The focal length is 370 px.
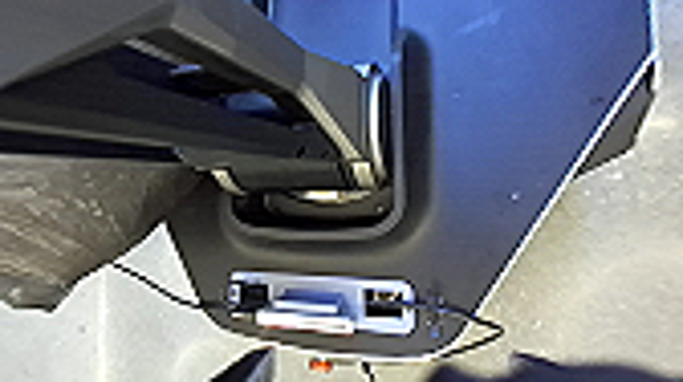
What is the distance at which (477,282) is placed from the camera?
349mm

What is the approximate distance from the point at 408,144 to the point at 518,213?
123 millimetres

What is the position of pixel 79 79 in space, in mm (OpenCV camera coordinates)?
(-81, -35, 113)

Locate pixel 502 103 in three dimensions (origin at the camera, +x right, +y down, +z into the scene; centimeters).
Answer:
(15.7, -8.4, 35.3)

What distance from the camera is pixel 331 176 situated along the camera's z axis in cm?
33.6

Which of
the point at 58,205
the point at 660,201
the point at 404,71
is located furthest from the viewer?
the point at 660,201

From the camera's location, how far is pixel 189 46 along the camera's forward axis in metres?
0.158

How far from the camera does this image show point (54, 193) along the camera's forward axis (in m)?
0.306

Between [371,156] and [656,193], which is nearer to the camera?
[371,156]

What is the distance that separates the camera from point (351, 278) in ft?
1.281

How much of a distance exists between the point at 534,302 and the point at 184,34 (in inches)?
25.59

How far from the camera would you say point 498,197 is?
34.7cm

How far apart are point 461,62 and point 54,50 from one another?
1.128ft

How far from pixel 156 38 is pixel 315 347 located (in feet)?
1.154

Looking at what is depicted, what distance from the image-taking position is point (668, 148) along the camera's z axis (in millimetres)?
545

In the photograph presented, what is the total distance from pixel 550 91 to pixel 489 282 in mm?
189

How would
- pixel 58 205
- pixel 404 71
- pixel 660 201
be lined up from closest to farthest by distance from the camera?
pixel 58 205
pixel 404 71
pixel 660 201

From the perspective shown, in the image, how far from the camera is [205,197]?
1.542 ft

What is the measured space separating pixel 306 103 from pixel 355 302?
0.738 ft

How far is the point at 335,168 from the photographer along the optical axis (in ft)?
1.074

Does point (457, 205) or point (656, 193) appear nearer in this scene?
point (457, 205)

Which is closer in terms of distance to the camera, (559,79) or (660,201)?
(559,79)

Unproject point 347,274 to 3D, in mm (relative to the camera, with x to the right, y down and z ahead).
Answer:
(8, 90, 392)
